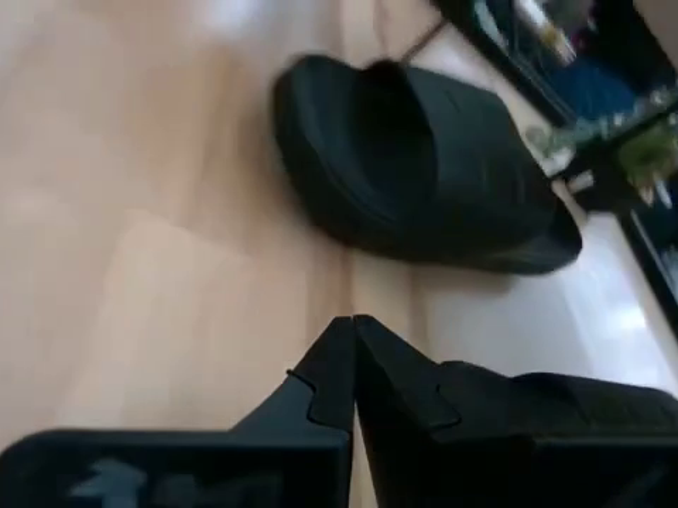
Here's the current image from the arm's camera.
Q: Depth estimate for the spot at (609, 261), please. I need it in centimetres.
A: 51.5 centimetres
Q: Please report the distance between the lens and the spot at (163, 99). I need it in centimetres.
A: 16.9 centimetres
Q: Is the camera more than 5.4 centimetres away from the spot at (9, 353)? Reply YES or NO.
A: YES
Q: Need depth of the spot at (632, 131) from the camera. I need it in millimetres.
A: 490 millimetres
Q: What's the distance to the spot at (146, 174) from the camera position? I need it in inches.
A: 5.8 inches
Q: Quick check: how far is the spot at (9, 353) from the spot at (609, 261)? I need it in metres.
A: 0.555 metres
